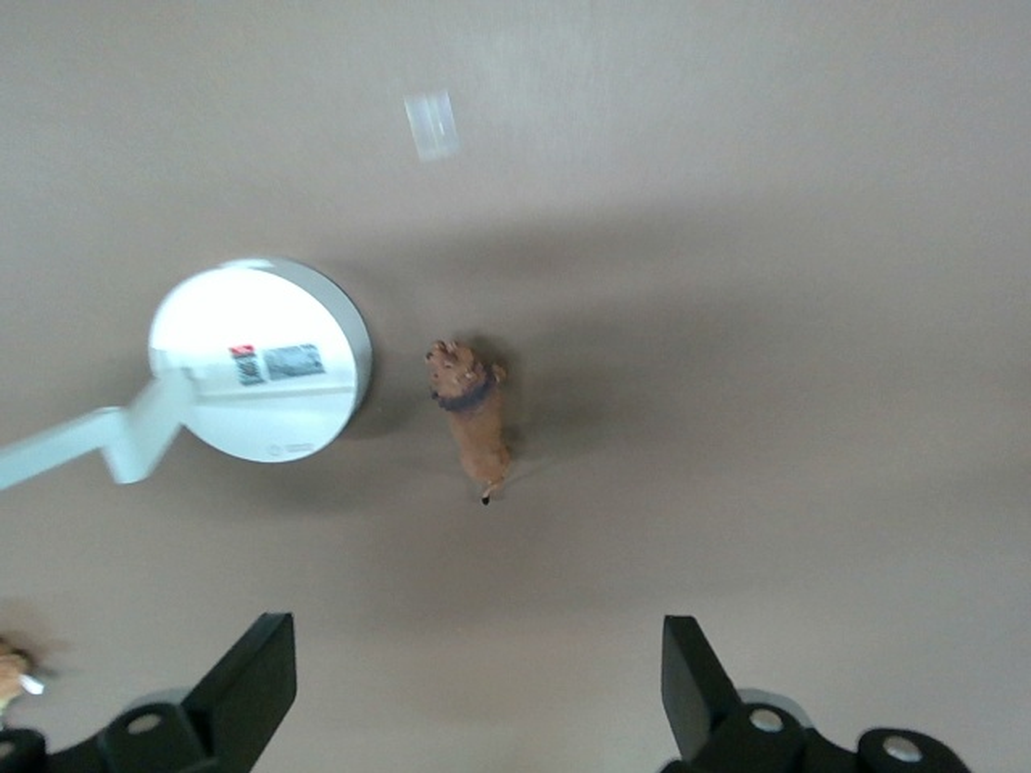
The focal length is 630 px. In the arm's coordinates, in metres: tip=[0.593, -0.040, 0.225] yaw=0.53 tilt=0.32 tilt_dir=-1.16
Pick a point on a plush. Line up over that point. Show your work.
Plush: pixel (463, 382)
Going straight down, the gripper lands at: (517, 344)
Gap right in the picture: about -0.024 m
Gap up in the picture: about 0.005 m, after correcting for the viewing angle (in raw pixels, the point is below the landing spot)
Picture right, in the arm's axes = (cos(yaw), sin(yaw)) = (cos(0.53), sin(0.53)) = (0.863, 0.506)
Picture up, in the arm's axes = (-sin(yaw), cos(yaw)) = (-0.506, 0.863)
Move = gap right * picture right + gap up * picture up = -0.024 * (0.863, 0.506) + 0.005 * (-0.506, 0.863) = (-0.023, -0.008) m
New position = tip + move = (0.593, -0.040) + (-0.023, -0.008) = (0.570, -0.048) m
Distance to move = sqrt((-0.023)^2 + (-0.008)^2) = 0.024 m
Already lined up (within 0.02 m)? 0.024 >= 0.02, so no
